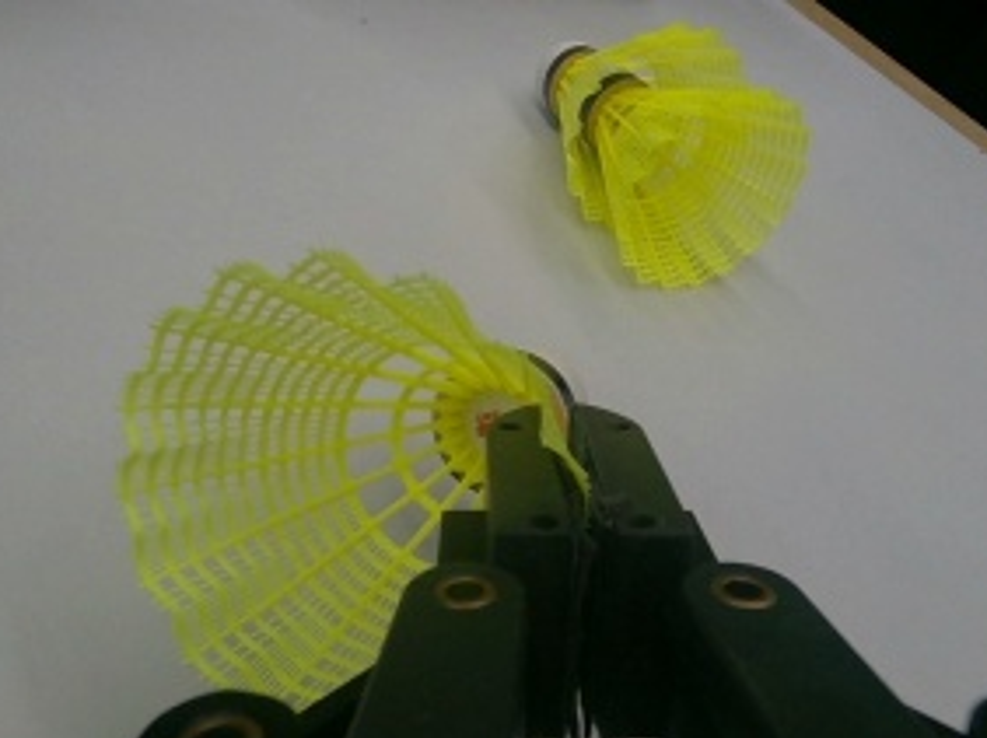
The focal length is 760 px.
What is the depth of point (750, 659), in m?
0.062
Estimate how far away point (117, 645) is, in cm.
13.1
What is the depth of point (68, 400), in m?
0.158
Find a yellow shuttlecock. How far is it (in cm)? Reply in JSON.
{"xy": [687, 141], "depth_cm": 24.9}
